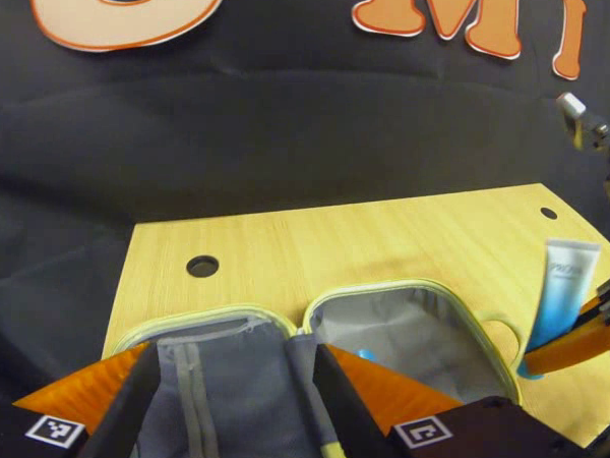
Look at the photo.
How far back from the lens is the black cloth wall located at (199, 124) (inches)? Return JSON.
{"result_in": 16.9}
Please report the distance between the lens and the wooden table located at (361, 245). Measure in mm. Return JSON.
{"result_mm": 609}
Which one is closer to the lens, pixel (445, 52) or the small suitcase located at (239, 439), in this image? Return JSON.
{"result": "small suitcase located at (239, 439)"}
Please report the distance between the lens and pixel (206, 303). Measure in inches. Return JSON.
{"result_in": 18.2}
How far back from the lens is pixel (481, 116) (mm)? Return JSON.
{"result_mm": 549}
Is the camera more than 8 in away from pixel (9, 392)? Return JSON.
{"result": true}
